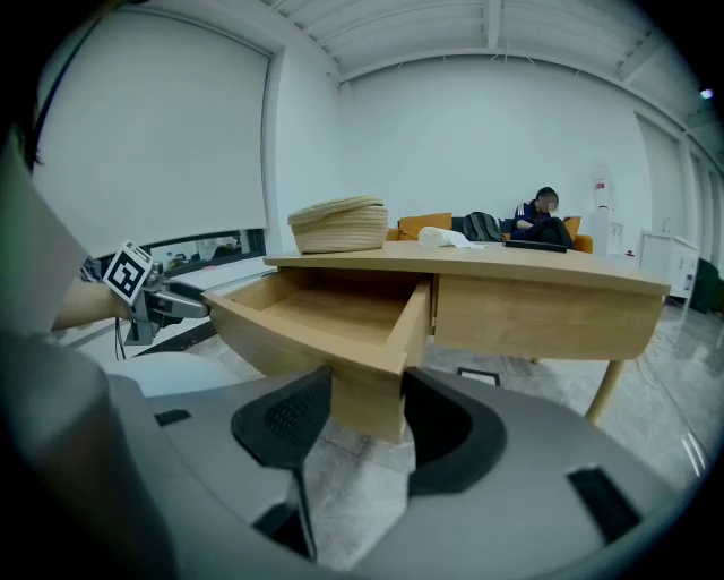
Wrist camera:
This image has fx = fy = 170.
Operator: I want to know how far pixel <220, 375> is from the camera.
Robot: It's 54.2 cm away.
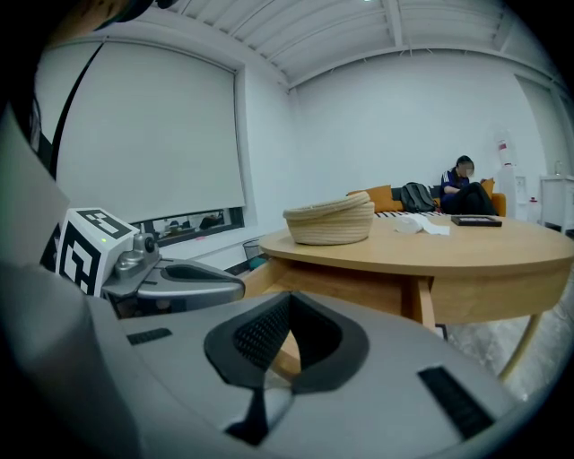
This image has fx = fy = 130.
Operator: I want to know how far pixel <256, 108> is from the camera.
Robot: It's 132.6 cm away.
